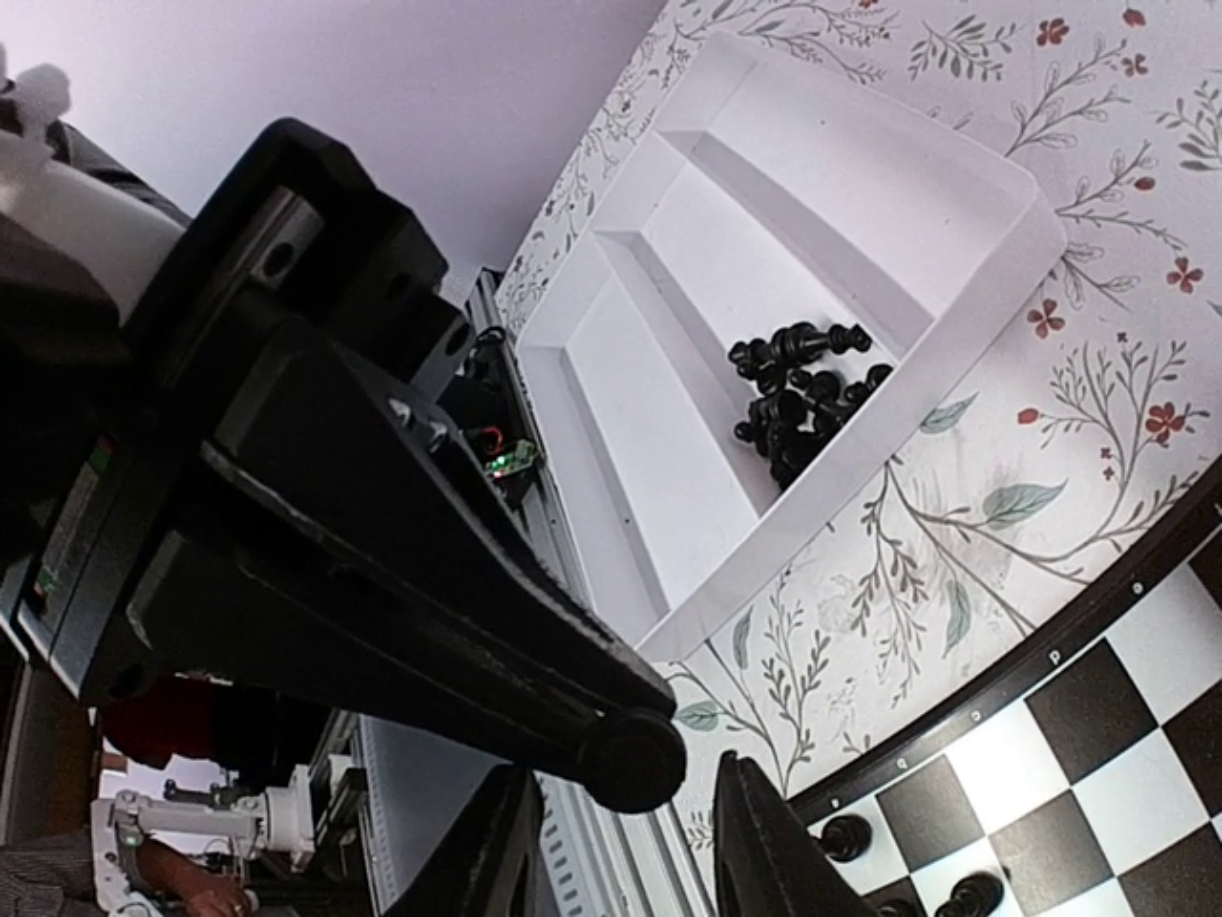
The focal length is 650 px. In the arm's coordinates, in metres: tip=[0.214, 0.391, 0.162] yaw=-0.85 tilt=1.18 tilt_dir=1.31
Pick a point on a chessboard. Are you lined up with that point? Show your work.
Chessboard: at (1079, 797)
Spot straight below the gripper: (981, 729)
Error right in the image ≈ 0.031 m
Error up in the image ≈ -0.026 m
Image right, in the arm's axes = (cos(yaw), sin(yaw)) = (cos(-0.85), sin(-0.85)) = (0.660, -0.751)
Image up, in the arm's axes = (-sin(yaw), cos(yaw)) = (0.751, 0.660)
Move = error right × image right + error up × image up = 0.031 × (0.660, -0.751) + (-0.026) × (0.751, 0.660) = (0.001, -0.040) m
Goal = tip + move = (0.214, 0.391) + (0.001, -0.040) = (0.215, 0.351) m
Length of the move = √(0.001² + (-0.040)²) = 0.040 m
Lined up (within 0.02 m)? 0.040 ≥ 0.02, so no
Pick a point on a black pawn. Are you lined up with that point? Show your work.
Black pawn: at (986, 893)
Spot straight below the gripper: (981, 729)
Error right in the image ≈ 0.000 m
Error up in the image ≈ -0.053 m
Image right, in the arm's axes = (cos(yaw), sin(yaw)) = (cos(-0.85), sin(-0.85)) = (0.660, -0.751)
Image up, in the arm's axes = (-sin(yaw), cos(yaw)) = (0.751, 0.660)
Move = error right × image right + error up × image up = 0.000 × (0.660, -0.751) + (-0.053) × (0.751, 0.660) = (-0.040, -0.035) m
Goal = tip + move = (0.214, 0.391) + (-0.040, -0.035) = (0.174, 0.356) m
Length of the move = √((-0.040)² + (-0.035)²) = 0.053 m
Lined up (within 0.02 m)? 0.053 ≥ 0.02, so no
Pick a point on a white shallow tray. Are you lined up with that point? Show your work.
White shallow tray: at (783, 195)
Spot straight below the gripper: (981, 729)
Error right in the image ≈ -0.045 m
Error up in the image ≈ 0.261 m
Image right, in the arm's axes = (cos(yaw), sin(yaw)) = (cos(-0.85), sin(-0.85)) = (0.660, -0.751)
Image up, in the arm's axes = (-sin(yaw), cos(yaw)) = (0.751, 0.660)
Move = error right × image right + error up × image up = -0.045 × (0.660, -0.751) + 0.261 × (0.751, 0.660) = (0.166, 0.206) m
Goal = tip + move = (0.214, 0.391) + (0.166, 0.206) = (0.380, 0.597) m
Length of the move = √(0.166² + 0.206²) = 0.265 m
Lined up (within 0.02 m)? 0.265 ≥ 0.02, so no
